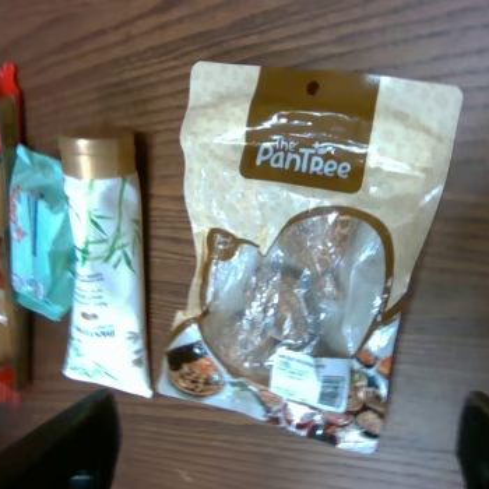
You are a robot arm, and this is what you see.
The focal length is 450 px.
**For the brown PanTree pouch at (316,146), give the up-or-down offset from the gripper's boresight in the wrist image.**
up: 1.9 cm

**how far forward must the claw go to be level with the gold cap**
21.3 cm

**Give the lateral move that would center the gripper on the gold cap.**
left: 12.1 cm

**Looking at this frame, how far are the fingertips from the small white label at (310,379)?**
19.3 cm

**lateral offset of the brown PanTree pouch at (316,146) from the gripper fingers?**
right: 1.5 cm

